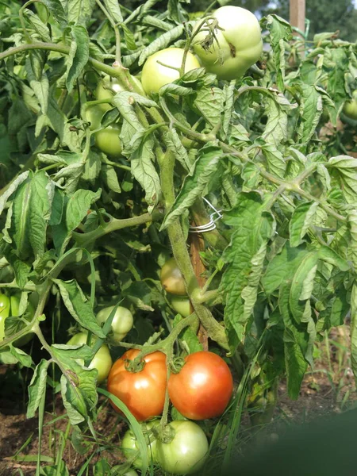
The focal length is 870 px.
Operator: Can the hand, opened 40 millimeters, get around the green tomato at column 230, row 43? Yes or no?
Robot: No
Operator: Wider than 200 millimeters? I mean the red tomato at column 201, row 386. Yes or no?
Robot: No
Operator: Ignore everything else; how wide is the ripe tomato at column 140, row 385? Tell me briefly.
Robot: My estimate is 76 millimeters.
